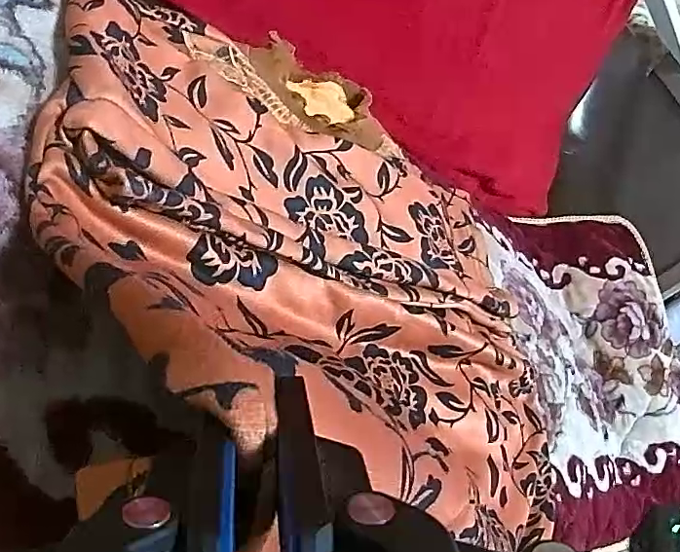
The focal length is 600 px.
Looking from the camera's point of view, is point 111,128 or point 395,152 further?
point 395,152

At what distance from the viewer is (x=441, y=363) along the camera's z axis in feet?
1.384

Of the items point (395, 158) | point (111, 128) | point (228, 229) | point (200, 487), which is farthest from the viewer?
point (395, 158)

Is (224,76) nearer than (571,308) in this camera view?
Yes

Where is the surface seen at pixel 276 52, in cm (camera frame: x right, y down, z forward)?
(-5.2, -19.5, 49.1)

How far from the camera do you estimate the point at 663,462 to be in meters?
0.755

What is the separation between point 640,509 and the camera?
0.700m

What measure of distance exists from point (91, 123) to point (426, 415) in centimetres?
27.4

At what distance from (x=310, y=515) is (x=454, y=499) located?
12.34 inches

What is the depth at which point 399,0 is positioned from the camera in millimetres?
636

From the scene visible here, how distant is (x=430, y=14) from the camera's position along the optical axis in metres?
0.665

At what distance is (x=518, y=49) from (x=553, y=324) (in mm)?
380

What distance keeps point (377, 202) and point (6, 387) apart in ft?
1.047

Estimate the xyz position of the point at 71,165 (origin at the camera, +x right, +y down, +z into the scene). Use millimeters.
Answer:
(-125, -52, 256)

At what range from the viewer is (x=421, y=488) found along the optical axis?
1.133 ft

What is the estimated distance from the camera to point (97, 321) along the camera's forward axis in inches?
9.76

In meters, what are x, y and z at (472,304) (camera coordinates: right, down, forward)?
(0.105, 0.023, 0.461)

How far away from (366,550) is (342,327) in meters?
0.294

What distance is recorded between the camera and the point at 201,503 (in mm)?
84

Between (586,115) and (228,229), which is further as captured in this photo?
(586,115)

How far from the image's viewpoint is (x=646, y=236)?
1127 mm

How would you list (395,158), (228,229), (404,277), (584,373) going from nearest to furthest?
(228,229) → (404,277) → (395,158) → (584,373)

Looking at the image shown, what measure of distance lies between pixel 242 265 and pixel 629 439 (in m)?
0.688
